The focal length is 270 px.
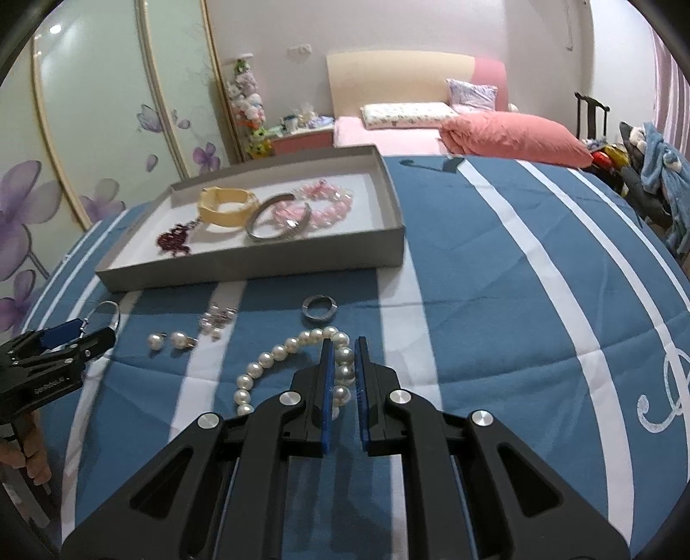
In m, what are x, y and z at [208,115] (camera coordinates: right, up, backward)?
(-1.009, 1.224, -1.512)

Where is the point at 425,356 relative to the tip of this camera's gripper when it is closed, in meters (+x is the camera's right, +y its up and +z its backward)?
(0.045, -0.007, -0.014)

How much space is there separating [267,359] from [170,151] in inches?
64.43

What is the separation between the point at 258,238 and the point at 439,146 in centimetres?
133.5

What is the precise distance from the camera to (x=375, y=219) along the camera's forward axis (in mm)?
243

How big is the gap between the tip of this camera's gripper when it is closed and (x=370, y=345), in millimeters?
28

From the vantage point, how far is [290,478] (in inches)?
4.02

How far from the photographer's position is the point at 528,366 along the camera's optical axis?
0.125 metres

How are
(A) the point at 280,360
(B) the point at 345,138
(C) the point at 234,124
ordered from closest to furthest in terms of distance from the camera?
(A) the point at 280,360, (B) the point at 345,138, (C) the point at 234,124

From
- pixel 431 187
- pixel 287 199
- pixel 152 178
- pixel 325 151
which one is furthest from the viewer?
pixel 152 178

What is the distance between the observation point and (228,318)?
0.180 meters

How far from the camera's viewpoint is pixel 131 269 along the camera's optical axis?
0.637 ft

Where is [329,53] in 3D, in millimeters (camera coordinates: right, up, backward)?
(-112, 1740, -1489)

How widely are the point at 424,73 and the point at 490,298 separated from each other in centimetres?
215.7

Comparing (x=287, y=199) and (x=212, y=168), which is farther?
(x=212, y=168)

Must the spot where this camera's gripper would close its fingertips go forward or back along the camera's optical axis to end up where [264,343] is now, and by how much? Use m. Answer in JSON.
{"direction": "forward", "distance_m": 0.034}

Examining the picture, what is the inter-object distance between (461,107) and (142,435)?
2.228 m

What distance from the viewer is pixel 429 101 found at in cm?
167.4

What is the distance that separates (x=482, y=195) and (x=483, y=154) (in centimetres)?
86.6

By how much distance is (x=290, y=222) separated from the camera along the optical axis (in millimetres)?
243

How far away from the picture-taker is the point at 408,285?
0.600ft

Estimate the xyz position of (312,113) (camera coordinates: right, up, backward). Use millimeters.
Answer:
(-242, 1285, -1761)

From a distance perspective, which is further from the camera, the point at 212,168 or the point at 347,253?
the point at 212,168

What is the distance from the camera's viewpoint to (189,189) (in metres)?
0.347

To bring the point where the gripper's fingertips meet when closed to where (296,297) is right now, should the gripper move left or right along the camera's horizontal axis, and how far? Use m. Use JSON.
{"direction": "left", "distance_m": 0.035}

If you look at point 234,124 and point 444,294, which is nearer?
point 444,294

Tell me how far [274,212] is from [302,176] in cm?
10.4
